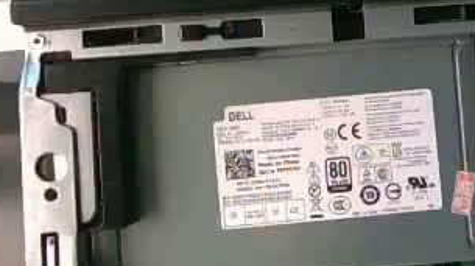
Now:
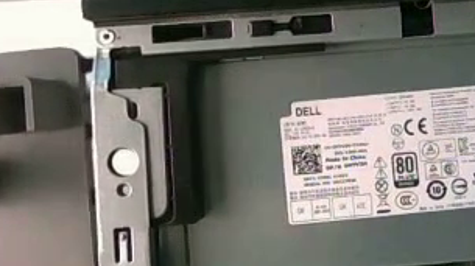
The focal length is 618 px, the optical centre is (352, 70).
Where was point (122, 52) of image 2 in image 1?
[52, 56]
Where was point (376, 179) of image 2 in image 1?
[309, 184]
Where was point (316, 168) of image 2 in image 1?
[249, 173]
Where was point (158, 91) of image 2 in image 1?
[86, 95]
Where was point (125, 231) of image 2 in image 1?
[52, 235]
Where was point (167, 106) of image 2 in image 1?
[96, 111]
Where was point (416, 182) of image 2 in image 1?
[349, 187]
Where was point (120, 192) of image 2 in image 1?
[48, 196]
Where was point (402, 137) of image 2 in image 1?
[335, 142]
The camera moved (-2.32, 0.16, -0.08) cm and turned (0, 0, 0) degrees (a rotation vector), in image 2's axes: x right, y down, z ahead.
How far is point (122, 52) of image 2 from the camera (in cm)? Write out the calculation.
Same point in image 1: (52, 56)
Lens distortion: small
Corrected for the turn = (52, 56) rotated by (0, 0, 0) degrees = (52, 56)
Parallax in x = 52 - 122 = -70 px
Pixels from centre = 52 - 352 = -300 px
Depth = (focal length · move right - pixels from centre · move ahead) / parallax = (618 · (-2.32) - (-300) · (-0.08)) / (-70) = (-1433.76 - 24) / (-70) = -1457.76 / (-70) = 20.8 cm
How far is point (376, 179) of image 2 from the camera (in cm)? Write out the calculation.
Same point in image 1: (309, 184)
Lens distortion: small
Corrected for the turn = (309, 184) rotated by (0, 0, 0) degrees = (309, 184)
Parallax in x = 309 - 376 = -67 px
Pixels from centre = 309 - 352 = -43 px
Depth = (focal length · move right - pixels from centre · move ahead) / parallax = (618 · (-2.32) - (-43) · (-0.08)) / (-67) = (-1433.76 - 3.44) / (-67) = -1437.2 / (-67) = 21.5 cm
